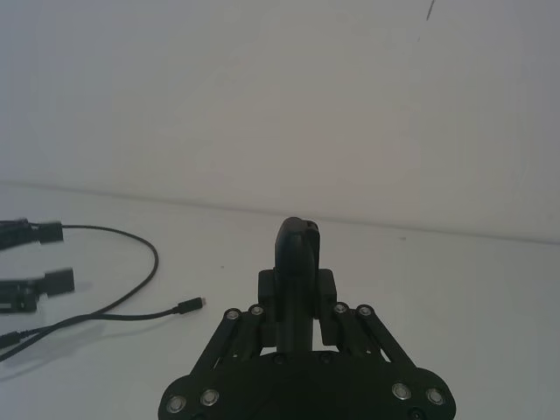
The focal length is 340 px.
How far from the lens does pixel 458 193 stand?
19.24 inches

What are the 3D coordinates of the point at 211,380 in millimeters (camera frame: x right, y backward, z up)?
(-20, -103, -51)

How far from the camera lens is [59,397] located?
28.6cm

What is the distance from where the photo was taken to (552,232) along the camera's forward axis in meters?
0.50

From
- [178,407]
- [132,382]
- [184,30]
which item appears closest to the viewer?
[178,407]

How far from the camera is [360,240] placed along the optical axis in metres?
0.49

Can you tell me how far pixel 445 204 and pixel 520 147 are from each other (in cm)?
11.6

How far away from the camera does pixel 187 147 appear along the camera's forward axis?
545mm

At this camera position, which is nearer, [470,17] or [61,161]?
[470,17]

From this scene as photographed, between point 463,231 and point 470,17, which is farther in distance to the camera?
point 463,231

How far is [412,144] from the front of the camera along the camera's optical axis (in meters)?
0.46

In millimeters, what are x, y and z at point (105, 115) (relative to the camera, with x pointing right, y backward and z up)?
(-265, -524, 147)

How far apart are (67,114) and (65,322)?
1.106 feet

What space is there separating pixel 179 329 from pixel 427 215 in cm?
38.0

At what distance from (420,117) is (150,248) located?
0.40 m

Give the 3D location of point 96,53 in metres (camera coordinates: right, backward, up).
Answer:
(-0.254, -0.476, 0.220)

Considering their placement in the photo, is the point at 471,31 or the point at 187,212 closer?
the point at 471,31

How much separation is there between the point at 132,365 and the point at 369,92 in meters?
0.41

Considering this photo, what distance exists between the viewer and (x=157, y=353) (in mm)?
327

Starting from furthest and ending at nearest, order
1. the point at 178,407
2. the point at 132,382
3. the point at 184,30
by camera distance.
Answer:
the point at 184,30, the point at 132,382, the point at 178,407

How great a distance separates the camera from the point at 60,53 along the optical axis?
0.48 metres

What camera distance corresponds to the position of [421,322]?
36.1cm

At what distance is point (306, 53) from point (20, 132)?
478 millimetres
